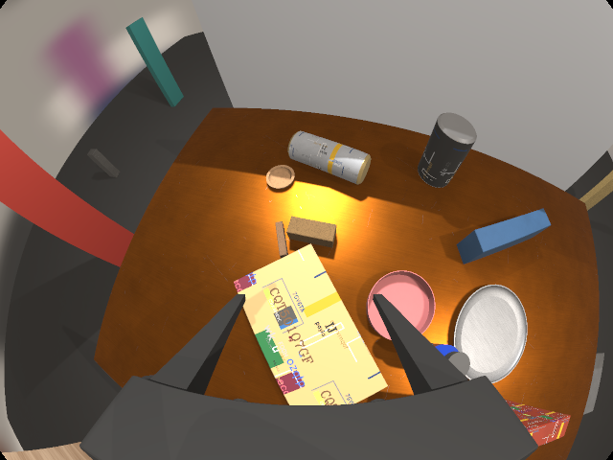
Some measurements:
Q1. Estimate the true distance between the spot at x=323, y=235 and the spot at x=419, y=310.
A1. 17.2 cm

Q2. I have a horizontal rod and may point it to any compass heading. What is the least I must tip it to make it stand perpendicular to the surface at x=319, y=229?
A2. 90 deg

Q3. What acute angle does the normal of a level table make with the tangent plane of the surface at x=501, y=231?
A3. 90 deg

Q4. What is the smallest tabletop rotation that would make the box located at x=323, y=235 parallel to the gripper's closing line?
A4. 15 deg

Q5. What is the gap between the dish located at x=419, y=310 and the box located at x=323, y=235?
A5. 8.1 cm

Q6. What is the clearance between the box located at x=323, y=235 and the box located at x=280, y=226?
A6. 0.5 cm

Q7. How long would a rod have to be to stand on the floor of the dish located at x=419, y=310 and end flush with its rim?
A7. 1.7 cm

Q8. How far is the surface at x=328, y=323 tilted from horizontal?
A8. 0 deg

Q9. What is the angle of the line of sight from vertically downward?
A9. 24 deg

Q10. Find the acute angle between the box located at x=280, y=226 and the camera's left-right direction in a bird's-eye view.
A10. 80 deg

